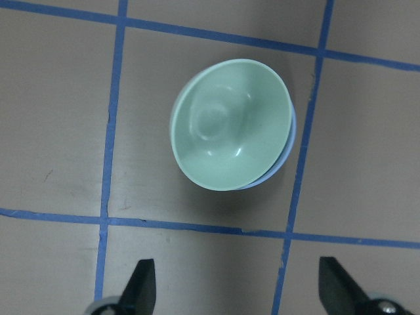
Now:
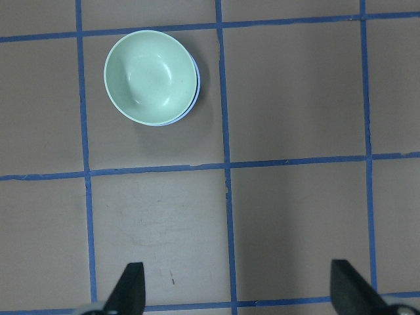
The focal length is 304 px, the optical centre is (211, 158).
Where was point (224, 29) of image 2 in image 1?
[325, 60]
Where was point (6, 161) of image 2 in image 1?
out of view
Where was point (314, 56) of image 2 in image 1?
out of view
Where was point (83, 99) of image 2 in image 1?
[113, 119]
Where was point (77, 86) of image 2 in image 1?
[106, 99]
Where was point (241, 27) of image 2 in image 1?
[347, 62]
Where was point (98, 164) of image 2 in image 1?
[121, 211]
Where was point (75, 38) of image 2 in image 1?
[113, 26]
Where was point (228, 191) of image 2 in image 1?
[282, 266]
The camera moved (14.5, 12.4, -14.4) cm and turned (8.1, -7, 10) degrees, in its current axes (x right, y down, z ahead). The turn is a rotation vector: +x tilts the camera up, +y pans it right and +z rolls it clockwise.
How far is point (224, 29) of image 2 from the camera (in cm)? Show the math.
Same point in image 1: (325, 60)
Lens distortion: small
Without the rotation = (325, 60) rotated by (-8.1, 7, -10) degrees = (348, 80)
Parallax in x = 348 - 224 = 124 px
Pixels from centre = 348 - 211 = 137 px
Depth = (focal length * move right - pixels from centre * move ahead) / parallax = (304 * 14.5 - 137 * (-14.4)) / 124 = (4408 - (-1972.8)) / 124 = 6380.8 / 124 = 51.5 cm
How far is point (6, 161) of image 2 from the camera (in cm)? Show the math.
Same point in image 1: out of view, so can't triangulate
Depth by eye ~ 52.5 cm
